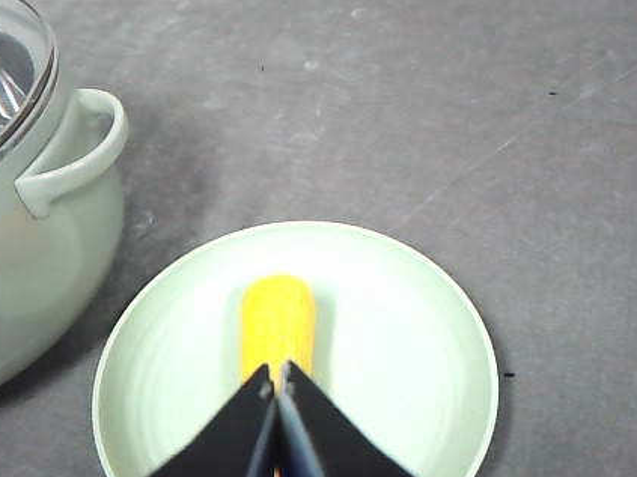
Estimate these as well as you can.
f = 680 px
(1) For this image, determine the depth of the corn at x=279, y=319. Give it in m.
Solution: 0.339 m.
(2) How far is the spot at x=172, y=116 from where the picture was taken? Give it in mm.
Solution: 524 mm.
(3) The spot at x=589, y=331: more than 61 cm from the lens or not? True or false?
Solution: False.
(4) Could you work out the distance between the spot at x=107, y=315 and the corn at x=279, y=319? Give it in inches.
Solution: 4.8 in.
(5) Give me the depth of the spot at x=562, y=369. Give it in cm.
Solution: 35.5 cm.
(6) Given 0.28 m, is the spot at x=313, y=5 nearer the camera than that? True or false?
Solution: False.
